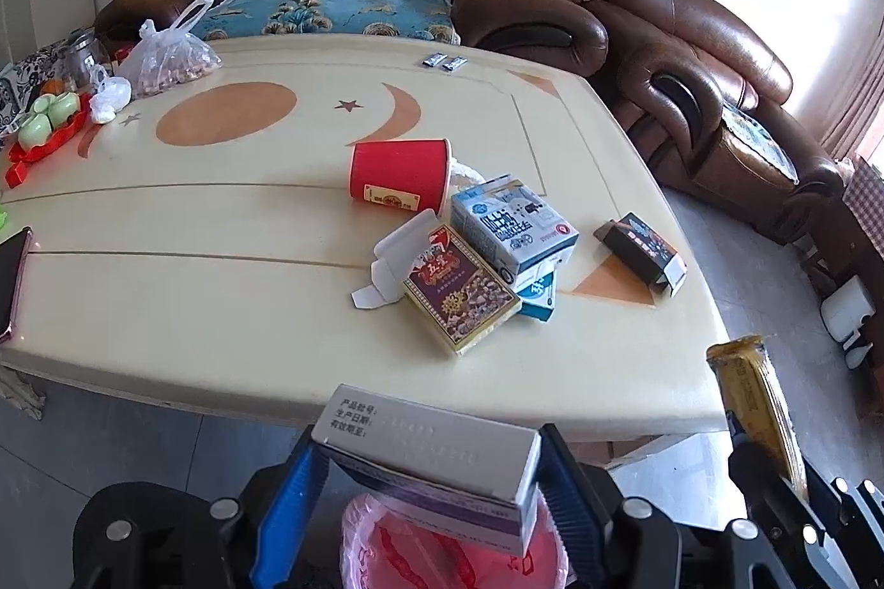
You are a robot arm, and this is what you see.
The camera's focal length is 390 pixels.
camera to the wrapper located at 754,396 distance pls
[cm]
About 10.6 centimeters.

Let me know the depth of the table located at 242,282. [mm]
Its depth is about 288 millimeters.

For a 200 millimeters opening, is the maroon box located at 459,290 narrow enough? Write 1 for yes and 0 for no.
1

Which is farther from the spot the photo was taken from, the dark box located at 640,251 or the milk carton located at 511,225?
The dark box is farther.

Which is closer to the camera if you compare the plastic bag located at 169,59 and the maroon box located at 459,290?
Going with the maroon box.

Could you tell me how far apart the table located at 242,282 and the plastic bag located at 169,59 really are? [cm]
53.0 centimeters

